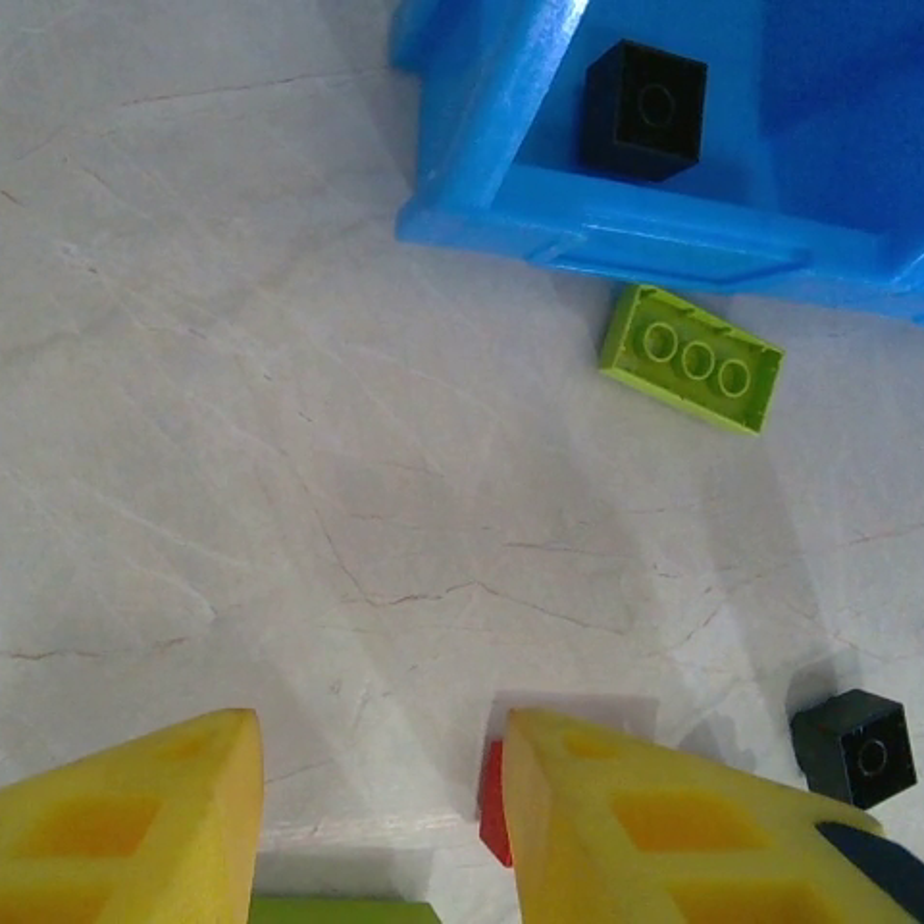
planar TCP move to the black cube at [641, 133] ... 0.080 m right, then 0.063 m up
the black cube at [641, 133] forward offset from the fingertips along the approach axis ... 0.180 m
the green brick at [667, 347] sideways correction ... 0.097 m right
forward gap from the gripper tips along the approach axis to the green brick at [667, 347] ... 0.175 m
